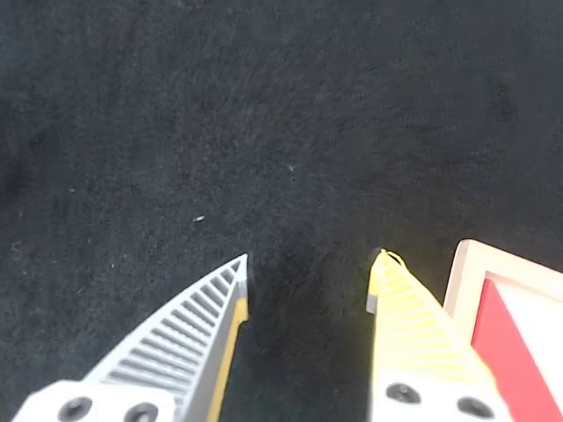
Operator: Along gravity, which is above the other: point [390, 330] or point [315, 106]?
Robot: point [390, 330]
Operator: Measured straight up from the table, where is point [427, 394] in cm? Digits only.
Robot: 7.8
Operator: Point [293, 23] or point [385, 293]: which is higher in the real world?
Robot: point [385, 293]
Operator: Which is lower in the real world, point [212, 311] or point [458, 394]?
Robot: point [212, 311]
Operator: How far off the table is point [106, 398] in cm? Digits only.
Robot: 7.1
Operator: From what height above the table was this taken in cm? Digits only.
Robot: 15.2
